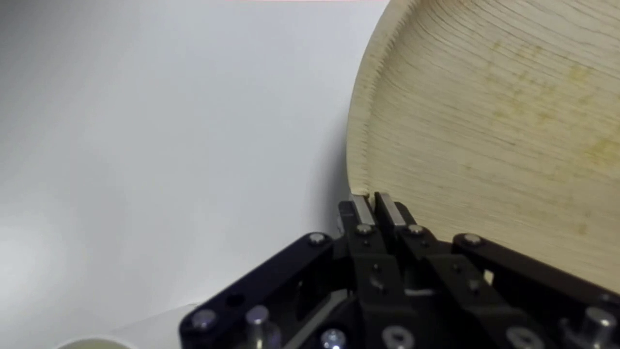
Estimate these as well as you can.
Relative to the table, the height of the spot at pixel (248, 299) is 0.13 m.
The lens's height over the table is 0.22 m.
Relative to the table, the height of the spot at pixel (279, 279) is 0.12 m.
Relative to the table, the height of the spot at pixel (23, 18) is 0.00 m.
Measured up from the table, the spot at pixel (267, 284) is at 0.12 m.
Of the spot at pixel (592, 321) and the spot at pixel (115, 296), the spot at pixel (115, 296) is lower.
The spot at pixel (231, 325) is 0.14 m above the table.
